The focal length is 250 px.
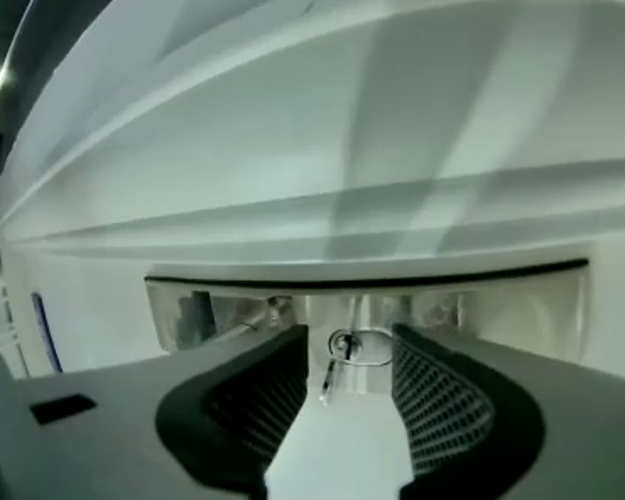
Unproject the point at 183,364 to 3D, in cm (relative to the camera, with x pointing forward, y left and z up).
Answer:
(7.6, 4.1, -3.6)

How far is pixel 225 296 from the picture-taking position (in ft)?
0.570

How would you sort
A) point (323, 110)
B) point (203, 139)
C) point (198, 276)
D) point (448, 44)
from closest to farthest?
point (448, 44)
point (323, 110)
point (203, 139)
point (198, 276)

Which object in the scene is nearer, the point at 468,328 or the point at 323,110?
the point at 323,110

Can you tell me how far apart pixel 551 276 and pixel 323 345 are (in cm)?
13.2

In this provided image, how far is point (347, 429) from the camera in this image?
17.4 cm

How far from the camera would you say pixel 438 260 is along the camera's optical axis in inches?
4.64

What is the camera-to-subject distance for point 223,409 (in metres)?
0.067

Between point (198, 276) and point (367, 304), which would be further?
point (198, 276)

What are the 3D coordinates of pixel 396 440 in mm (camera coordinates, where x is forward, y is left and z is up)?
(159, -54, -138)

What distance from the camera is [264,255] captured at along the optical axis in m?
0.133

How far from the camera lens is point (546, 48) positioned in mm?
48

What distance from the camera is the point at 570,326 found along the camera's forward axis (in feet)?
0.318

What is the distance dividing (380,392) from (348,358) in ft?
0.115

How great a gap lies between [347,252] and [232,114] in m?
0.082

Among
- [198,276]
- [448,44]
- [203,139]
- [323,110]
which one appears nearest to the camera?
[448,44]

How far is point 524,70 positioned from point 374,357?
15.4 cm

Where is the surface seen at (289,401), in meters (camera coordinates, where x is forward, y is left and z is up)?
(0.109, 0.011, -0.067)

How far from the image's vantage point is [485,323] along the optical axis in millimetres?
115

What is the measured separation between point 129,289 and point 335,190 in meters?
0.266

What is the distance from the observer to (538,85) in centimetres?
5.5

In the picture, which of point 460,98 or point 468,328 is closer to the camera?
point 460,98
